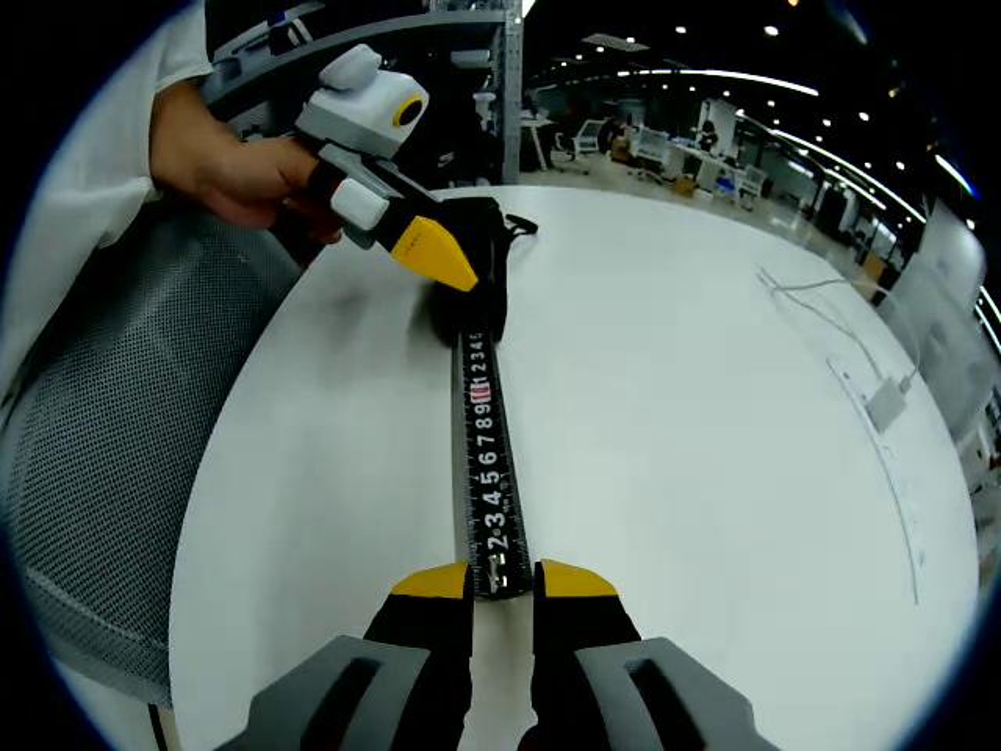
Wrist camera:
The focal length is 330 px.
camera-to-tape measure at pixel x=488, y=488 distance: 130 millimeters
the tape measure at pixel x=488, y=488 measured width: 24 millimeters
